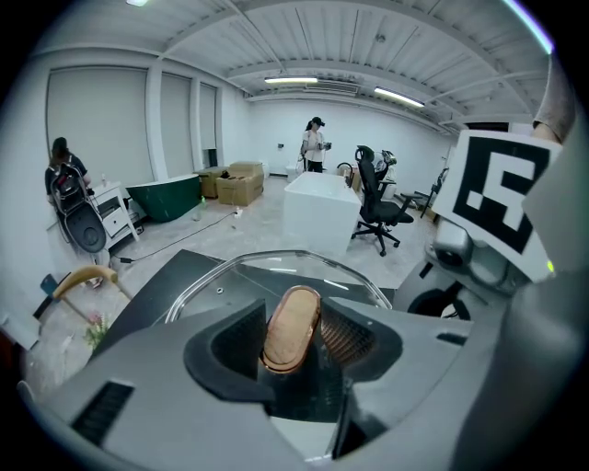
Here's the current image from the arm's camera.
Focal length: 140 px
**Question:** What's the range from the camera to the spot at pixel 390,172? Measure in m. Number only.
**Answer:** 3.66

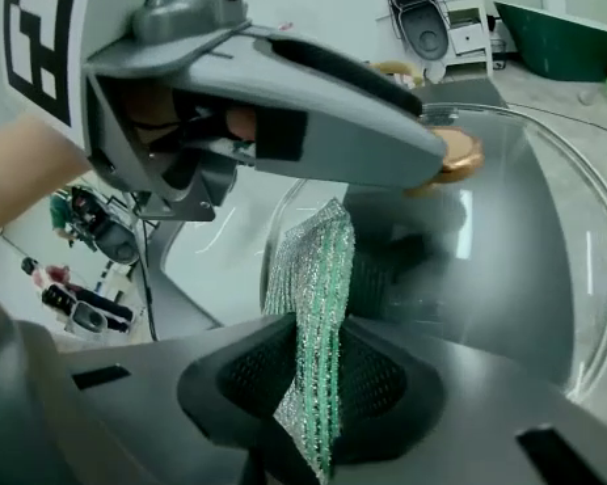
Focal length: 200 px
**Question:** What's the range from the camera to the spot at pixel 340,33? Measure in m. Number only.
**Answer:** 1.58

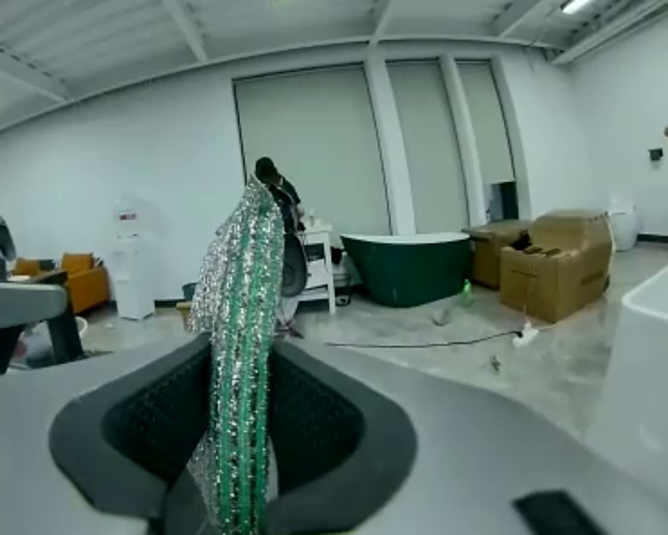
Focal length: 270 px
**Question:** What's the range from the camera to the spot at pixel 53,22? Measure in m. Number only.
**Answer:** 0.82

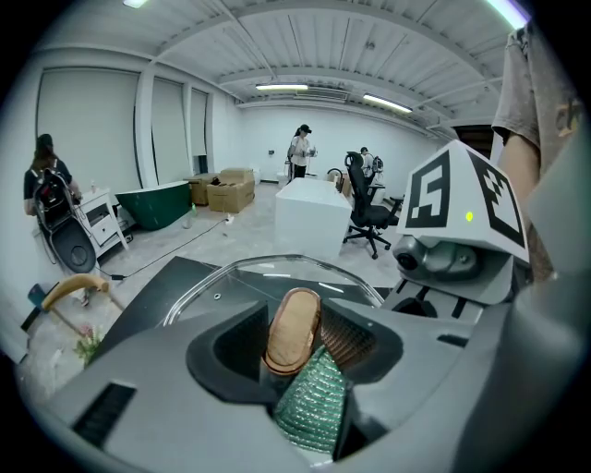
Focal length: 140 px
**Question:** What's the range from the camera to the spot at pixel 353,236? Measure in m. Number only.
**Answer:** 1.76

